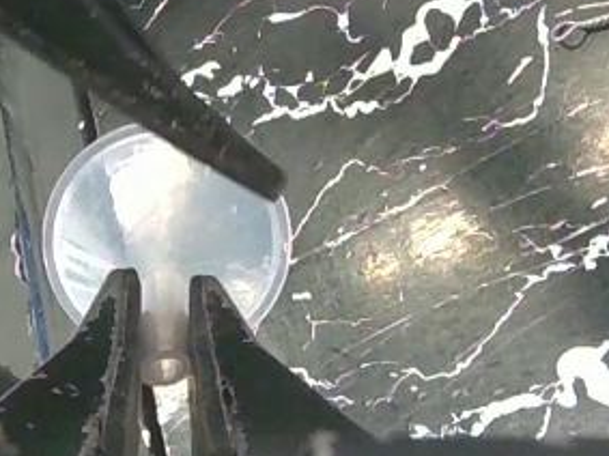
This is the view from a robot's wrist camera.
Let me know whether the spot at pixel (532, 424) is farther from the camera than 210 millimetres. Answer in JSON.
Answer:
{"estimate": true}
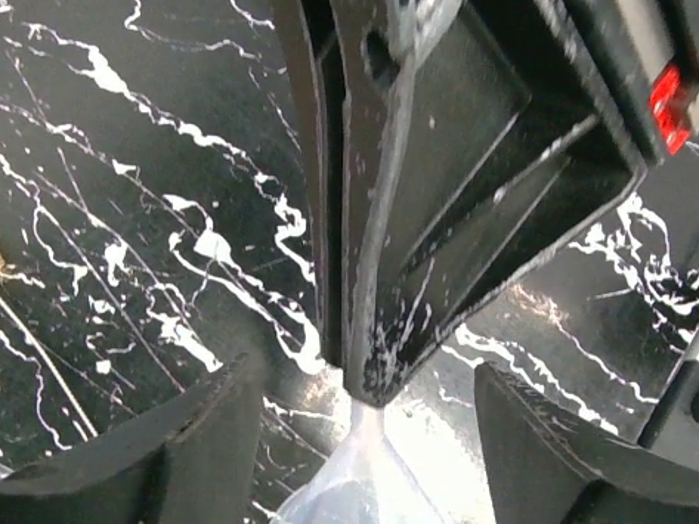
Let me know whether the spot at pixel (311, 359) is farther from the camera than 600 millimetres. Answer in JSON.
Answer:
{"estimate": false}
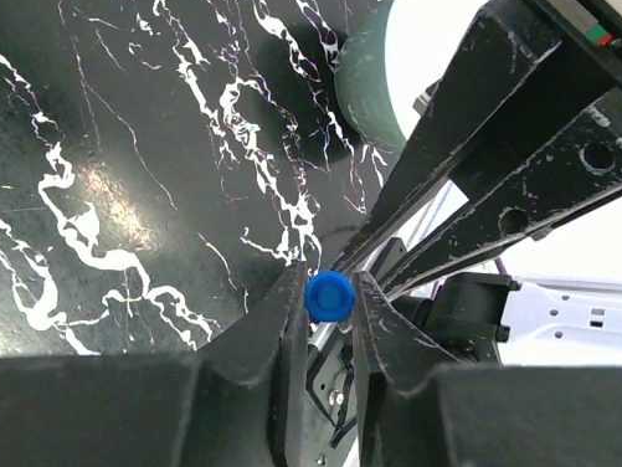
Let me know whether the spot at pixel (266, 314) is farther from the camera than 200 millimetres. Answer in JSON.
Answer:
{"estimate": false}
